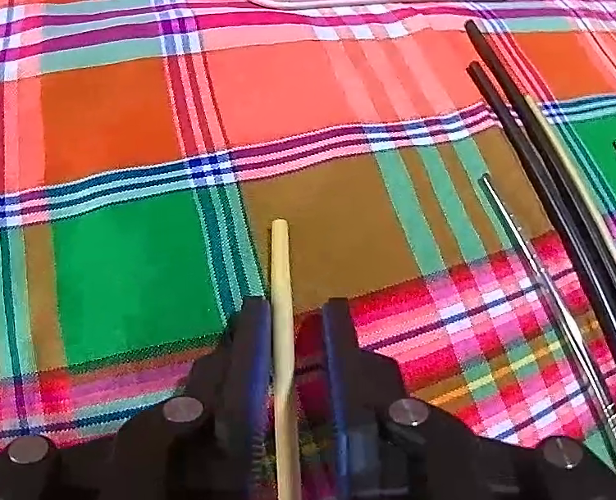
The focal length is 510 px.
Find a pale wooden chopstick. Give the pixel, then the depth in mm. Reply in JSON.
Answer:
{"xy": [280, 315], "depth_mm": 126}

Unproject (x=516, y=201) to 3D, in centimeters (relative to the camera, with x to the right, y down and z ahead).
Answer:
(7.1, -1.5, 16.1)

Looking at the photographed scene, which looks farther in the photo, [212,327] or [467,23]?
[467,23]

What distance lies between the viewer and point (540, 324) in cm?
14.4

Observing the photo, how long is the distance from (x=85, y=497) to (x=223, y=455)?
0.081ft

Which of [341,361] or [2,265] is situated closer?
[341,361]

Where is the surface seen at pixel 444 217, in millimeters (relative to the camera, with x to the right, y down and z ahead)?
(43, -10, 154)

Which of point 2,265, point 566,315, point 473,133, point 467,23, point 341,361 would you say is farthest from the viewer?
point 467,23

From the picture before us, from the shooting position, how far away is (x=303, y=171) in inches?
5.95

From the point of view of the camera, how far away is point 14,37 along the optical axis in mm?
150

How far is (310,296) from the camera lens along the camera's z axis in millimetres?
136

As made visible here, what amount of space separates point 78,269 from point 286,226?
0.059m

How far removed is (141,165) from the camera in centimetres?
14.1

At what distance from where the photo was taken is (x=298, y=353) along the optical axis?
0.421 ft

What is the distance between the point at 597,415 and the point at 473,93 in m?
0.125

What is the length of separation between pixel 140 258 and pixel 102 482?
0.070 metres

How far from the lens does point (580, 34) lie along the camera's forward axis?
0.216m

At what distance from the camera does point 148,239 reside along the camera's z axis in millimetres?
133

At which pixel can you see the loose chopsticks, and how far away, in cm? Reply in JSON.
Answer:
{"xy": [554, 201], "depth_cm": 16.2}
